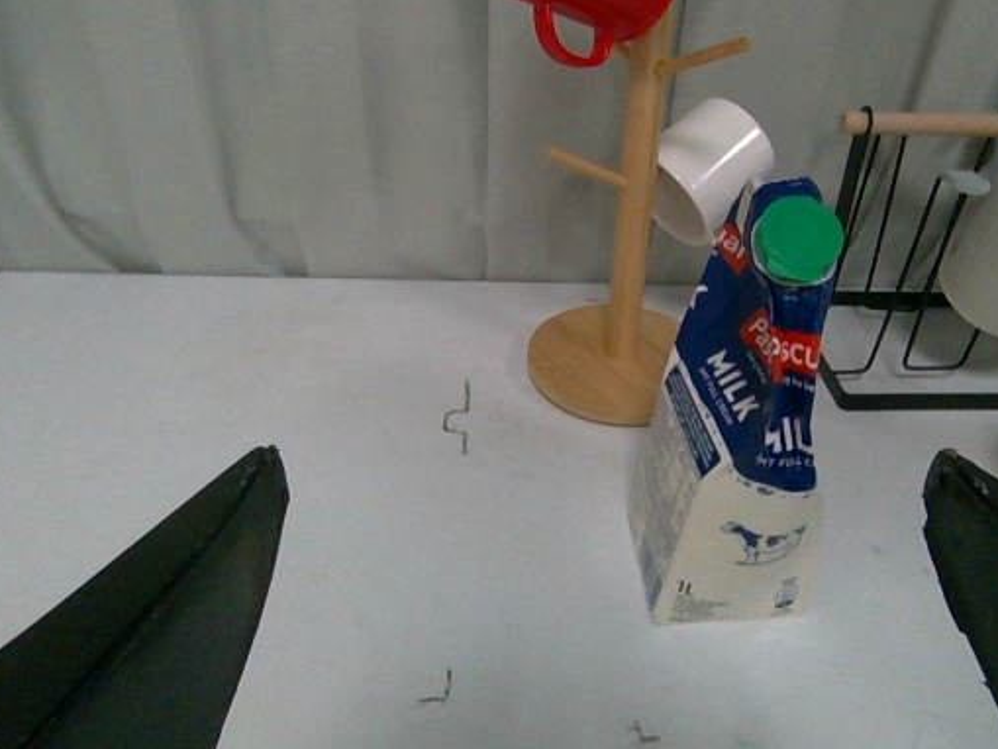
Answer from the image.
Can you tell whether the green cap is broader than 2 cm?
A. Yes
B. No
Answer:
A
Please report the distance between the lens and the green cap.
A. 28.1 cm
B. 15.0 cm
Answer:
A
